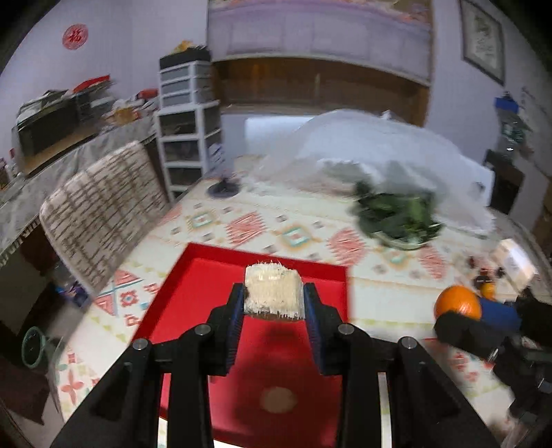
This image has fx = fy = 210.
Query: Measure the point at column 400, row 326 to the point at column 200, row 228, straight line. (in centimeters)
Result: 36.7 cm
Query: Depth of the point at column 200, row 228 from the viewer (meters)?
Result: 0.378 m
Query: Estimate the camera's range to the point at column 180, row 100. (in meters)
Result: 1.086 m
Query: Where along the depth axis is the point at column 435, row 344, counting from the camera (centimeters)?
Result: 19.9 cm
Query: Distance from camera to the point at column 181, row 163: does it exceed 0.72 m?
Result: yes
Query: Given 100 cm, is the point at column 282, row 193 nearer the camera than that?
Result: yes
